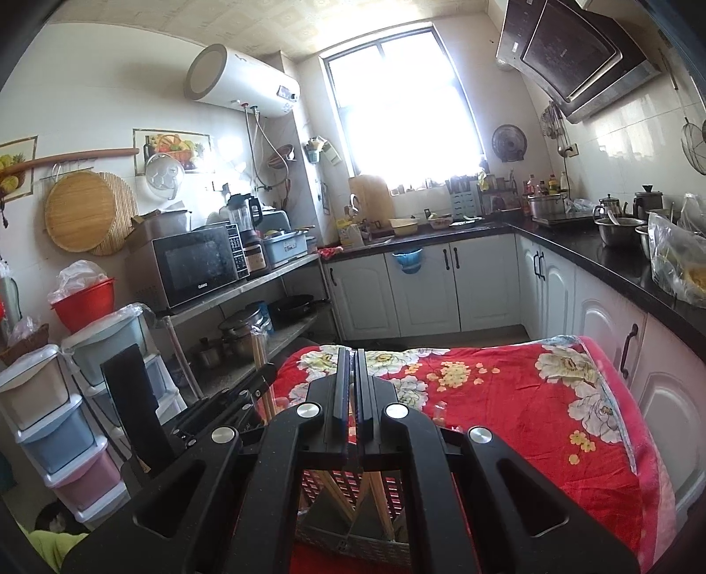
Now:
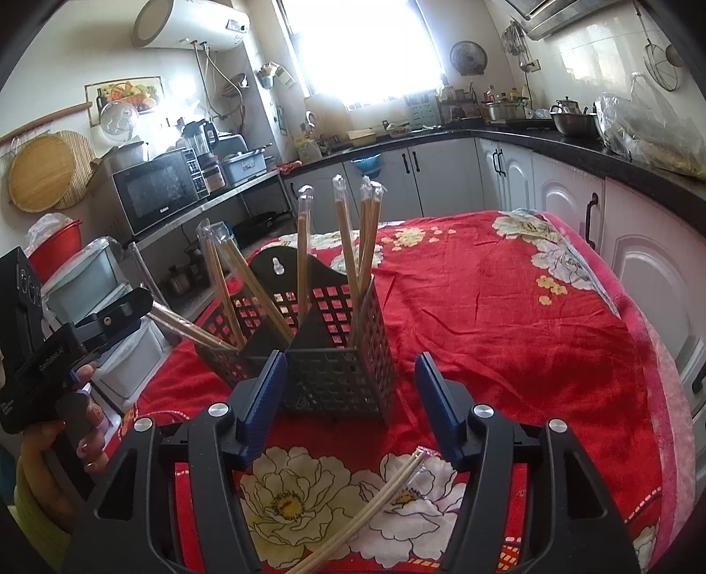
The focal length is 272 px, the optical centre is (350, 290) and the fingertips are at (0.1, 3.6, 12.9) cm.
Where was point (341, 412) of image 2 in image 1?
[381, 561]
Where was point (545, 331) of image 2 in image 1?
[568, 495]
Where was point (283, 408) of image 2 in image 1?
[326, 547]
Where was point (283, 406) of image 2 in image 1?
[325, 546]
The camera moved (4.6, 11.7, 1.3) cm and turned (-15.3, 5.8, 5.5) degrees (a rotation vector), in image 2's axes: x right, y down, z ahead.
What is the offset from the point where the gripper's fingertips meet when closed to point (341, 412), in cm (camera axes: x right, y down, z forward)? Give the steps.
Same point in image 1: (381, 561)
Lens distortion: too large to triangulate
Estimated depth ≈ 24.2 cm
Right of the camera ≈ -0.9 cm
Down from the camera ≈ 11.7 cm
From the fingertips = (right, down, depth) − fingertips = (-0.9, 11.7, 24.2) − (0.1, 3.6, 12.9) = (-1.0, 8.1, 11.3) cm
Between the fingers? no
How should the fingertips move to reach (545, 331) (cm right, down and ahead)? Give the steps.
Same point in image 1: (568, 495)
Lens distortion: too large to triangulate
Estimated depth ≈ 23.2 cm
Right of the camera ≈ 20.7 cm
Down from the camera ≈ 4.3 cm
From the fingertips = (right, down, depth) − fingertips = (20.7, 4.3, 23.2) − (0.1, 3.6, 12.9) = (20.6, 0.7, 10.3) cm
Between the fingers? no
